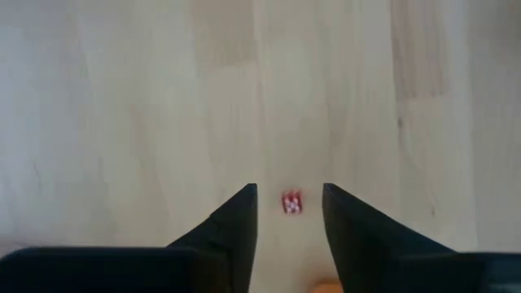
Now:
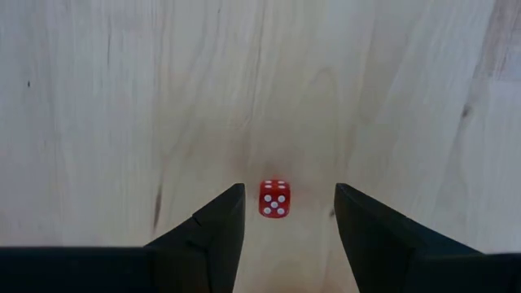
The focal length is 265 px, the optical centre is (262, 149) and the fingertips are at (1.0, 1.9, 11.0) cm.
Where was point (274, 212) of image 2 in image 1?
[293, 211]
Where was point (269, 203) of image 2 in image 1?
[289, 204]
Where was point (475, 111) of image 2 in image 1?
[406, 123]
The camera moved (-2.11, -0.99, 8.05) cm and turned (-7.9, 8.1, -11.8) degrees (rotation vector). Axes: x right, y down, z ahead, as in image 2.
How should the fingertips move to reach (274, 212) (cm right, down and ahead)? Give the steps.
In image 1: (293, 211)
Lens distortion: small
With the camera's turn undone = (293, 211) rotated by (7.9, -8.1, 11.8) degrees = (246, 175)
Parallax in y = 175 - 212 = -37 px
Pixels from centre = 175 - 149 = 26 px
Depth = (focal length · move down - pixels from centre · move ahead) / parallax = (265 · (-0.99) - 26 · 8.05) / (-37) = (-262.35 - 209.3) / (-37) = -471.65 / (-37) = 12.7 cm
Right of the camera = (x - centre x) · depth / focal length = (274 - 262) · 12.7 / 265 = 0.6 cm
Down from the camera = (y - centre y) · depth / focal length = (212 - 149) · 12.7 / 265 = 3.0 cm
Offset = (right, down, depth) - fingertips = (0.6, 3.0, 12.7) - (1.0, 1.9, 11.0) = (-0.4, 1.1, 1.7) cm
Between the fingers? maybe
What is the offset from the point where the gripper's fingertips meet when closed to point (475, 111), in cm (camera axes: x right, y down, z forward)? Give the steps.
In image 1: (406, 123)
Lens distortion: small
With the camera's turn undone = (406, 123) rotated by (7.9, -8.1, 11.8) degrees = (368, 114)
Parallax in x = 368 - 475 = -107 px
Pixels from centre = 368 - 262 = 106 px
Depth = (focal length · move right - pixels from centre · move ahead) / parallax = (265 · (-2.11) - 106 · 8.05) / (-107) = (-559.15 - 853.3) / (-107) = -1412.45 / (-107) = 13.2 cm
Right of the camera ≈ 10.8 cm
Down from the camera ≈ -1.9 cm
Offset = (right, down, depth) - fingertips = (10.8, -1.9, 13.2) - (1.0, 1.9, 11.0) = (9.8, -3.8, 2.2) cm
Between the fingers? no
